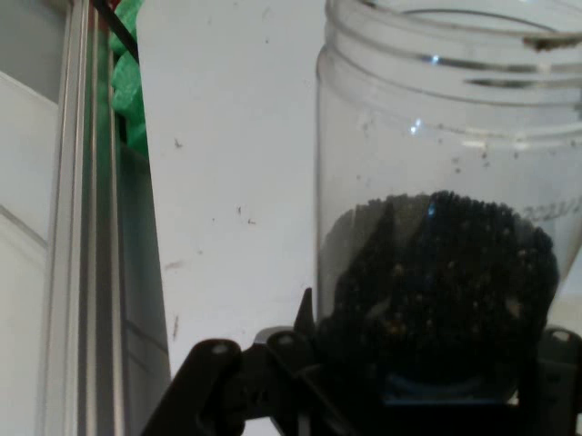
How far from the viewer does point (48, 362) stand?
53.2 centimetres

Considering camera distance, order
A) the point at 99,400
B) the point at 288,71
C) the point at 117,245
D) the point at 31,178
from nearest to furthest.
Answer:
1. the point at 288,71
2. the point at 99,400
3. the point at 117,245
4. the point at 31,178

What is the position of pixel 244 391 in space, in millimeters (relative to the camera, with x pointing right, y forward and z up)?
(-11, 126, -40)

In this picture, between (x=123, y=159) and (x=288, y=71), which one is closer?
(x=288, y=71)

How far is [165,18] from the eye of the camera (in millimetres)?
648

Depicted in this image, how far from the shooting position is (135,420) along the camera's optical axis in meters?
0.53

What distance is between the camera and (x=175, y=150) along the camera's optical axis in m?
0.52

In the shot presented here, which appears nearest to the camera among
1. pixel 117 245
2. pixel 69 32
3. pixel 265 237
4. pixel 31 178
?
pixel 265 237

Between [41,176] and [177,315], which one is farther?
[41,176]

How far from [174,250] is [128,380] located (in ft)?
0.55

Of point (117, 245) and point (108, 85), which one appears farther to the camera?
point (108, 85)

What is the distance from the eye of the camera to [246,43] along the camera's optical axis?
1.685ft

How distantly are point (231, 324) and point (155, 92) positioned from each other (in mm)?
312

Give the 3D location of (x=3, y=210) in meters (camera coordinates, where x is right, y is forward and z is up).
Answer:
(-0.325, 0.627, 0.009)

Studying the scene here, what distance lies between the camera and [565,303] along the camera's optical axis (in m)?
0.24

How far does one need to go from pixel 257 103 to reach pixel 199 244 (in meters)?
0.13

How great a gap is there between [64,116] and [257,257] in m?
0.50

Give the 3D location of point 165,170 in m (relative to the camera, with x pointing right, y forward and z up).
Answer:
(-0.118, 0.514, 0.045)

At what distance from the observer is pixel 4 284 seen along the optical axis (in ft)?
1.90

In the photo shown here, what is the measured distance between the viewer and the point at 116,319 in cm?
56.8

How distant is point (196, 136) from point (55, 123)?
1.241 ft

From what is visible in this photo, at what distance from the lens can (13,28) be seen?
2.696 feet

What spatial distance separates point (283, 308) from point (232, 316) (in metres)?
0.05
